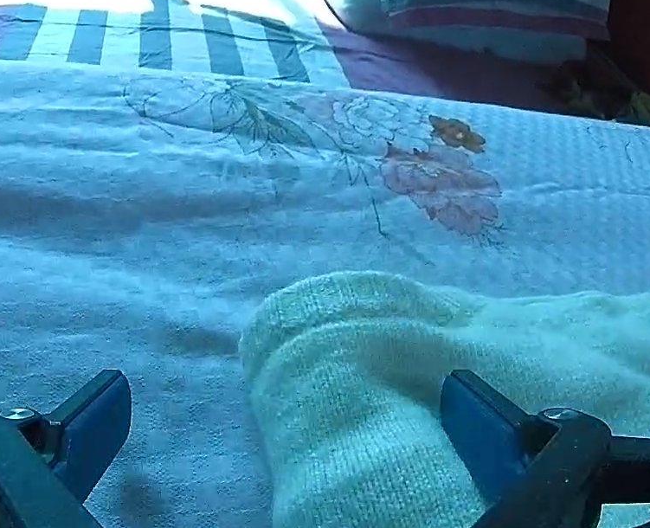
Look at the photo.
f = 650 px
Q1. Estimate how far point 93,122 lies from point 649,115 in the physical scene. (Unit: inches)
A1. 47.6 inches

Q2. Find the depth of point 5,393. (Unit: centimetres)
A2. 15.8 centimetres

